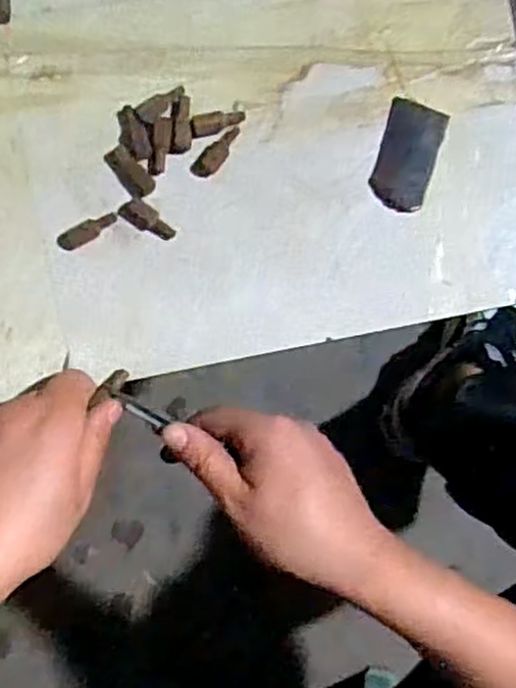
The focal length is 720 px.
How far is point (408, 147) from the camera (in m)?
0.402
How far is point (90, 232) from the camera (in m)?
0.397
